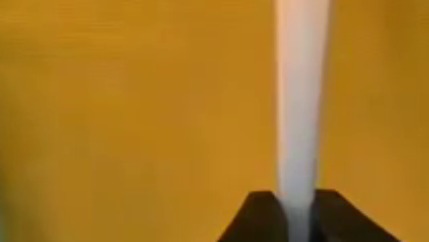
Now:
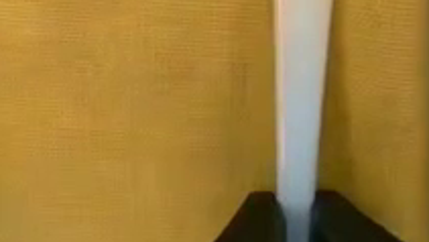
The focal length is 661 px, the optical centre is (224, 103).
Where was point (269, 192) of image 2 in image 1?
on the gripper
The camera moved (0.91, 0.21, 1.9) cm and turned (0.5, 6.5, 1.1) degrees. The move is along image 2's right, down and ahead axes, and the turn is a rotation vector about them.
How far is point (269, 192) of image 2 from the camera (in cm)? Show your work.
Same point in image 1: it moves with the camera, so can't triangulate
Depth by eye ~ 10.8 cm
